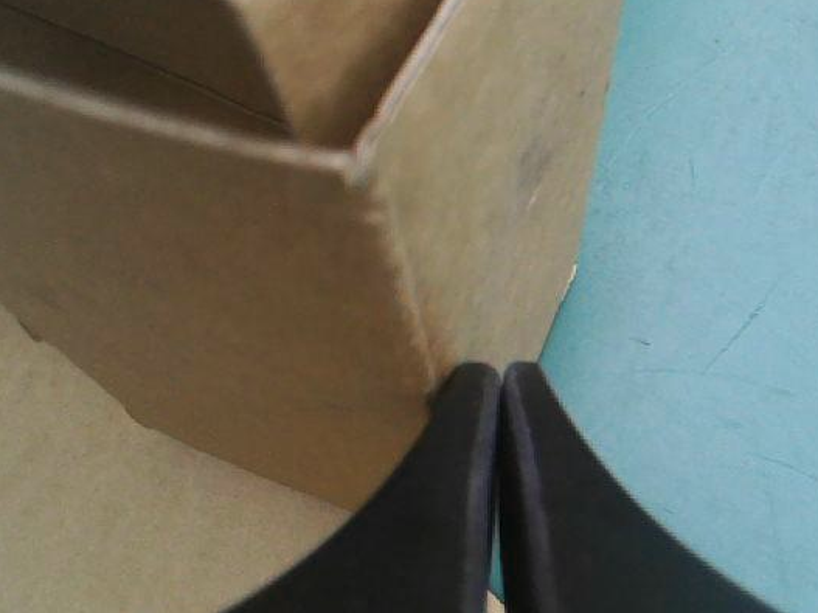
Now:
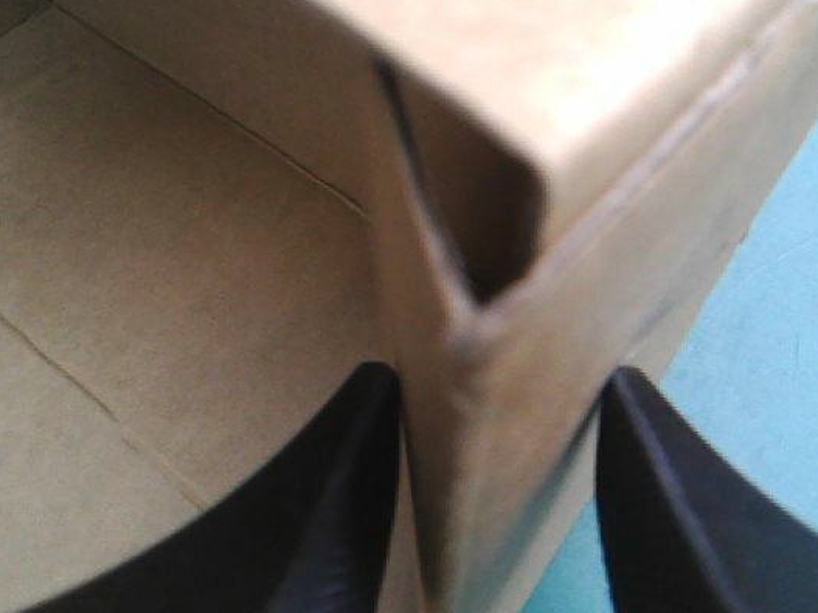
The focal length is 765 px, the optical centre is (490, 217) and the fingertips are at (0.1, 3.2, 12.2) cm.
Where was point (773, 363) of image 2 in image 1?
[673, 188]
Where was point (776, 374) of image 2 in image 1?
[676, 197]
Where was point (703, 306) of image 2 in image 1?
[598, 149]
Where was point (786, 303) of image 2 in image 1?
[678, 135]
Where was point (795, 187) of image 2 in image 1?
[672, 29]
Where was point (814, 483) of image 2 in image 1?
[718, 279]
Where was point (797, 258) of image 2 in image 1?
[683, 94]
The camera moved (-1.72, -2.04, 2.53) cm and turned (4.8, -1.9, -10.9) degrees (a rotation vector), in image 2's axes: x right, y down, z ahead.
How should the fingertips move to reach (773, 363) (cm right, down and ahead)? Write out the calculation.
In image 1: (673, 188)
Lens distortion: small
Without the rotation = (673, 188) rotated by (-4.8, 1.9, 10.9) degrees = (696, 290)
Parallax in x = 696 - 773 = -77 px
Pixels from centre = 696 - 490 = 206 px
Depth = (focal length * move right - pixels from centre * move ahead) / parallax = (765 * (-1.72) - 206 * 2.53) / (-77) = (-1315.8 - 521.18) / (-77) = -1836.98 / (-77) = 23.9 cm
Right of the camera = (x - centre x) * depth / focal length = (773 - 490) * 23.9 / 765 = 8.8 cm
Down from the camera = (y - centre y) * depth / focal length = (363 - 217) * 23.9 / 765 = 4.6 cm
From the fingertips = (right, down, depth) - fingertips = (8.8, 4.6, 23.9) - (0.1, 3.2, 12.2) = (8.7, 1.4, 11.7) cm
If I closed now, would that point be between the fingertips? no
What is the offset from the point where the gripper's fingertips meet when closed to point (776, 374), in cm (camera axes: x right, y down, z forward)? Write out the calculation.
In image 1: (676, 197)
Lens distortion: small
Without the rotation = (676, 197) rotated by (-4.8, 1.9, 10.9) degrees = (698, 299)
Parallax in x = 698 - 776 = -78 px
Pixels from centre = 698 - 490 = 208 px
Depth = (focal length * move right - pixels from centre * move ahead) / parallax = (765 * (-1.72) - 208 * 2.53) / (-78) = (-1315.8 - 526.24) / (-78) = -1842.04 / (-78) = 23.6 cm
Right of the camera = (x - centre x) * depth / focal length = (776 - 490) * 23.6 / 765 = 8.8 cm
Down from the camera = (y - centre y) * depth / focal length = (374 - 217) * 23.6 / 765 = 4.8 cm
From the fingertips = (right, down, depth) - fingertips = (8.8, 4.8, 23.6) - (0.1, 3.2, 12.2) = (8.7, 1.6, 11.4) cm
If I closed now, would that point be between the fingertips? no
